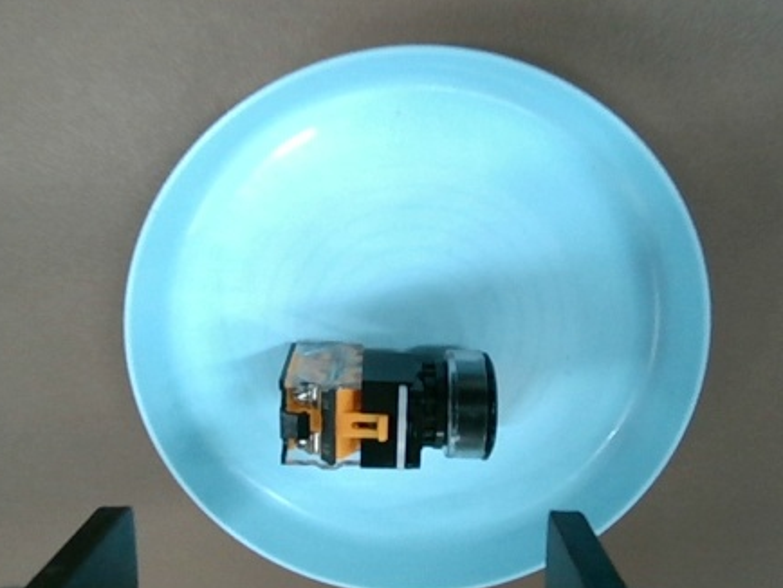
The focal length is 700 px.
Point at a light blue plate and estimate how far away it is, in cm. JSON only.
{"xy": [397, 195], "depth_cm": 22.0}
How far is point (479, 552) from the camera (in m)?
0.25
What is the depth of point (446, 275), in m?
0.23
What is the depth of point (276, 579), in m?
0.27
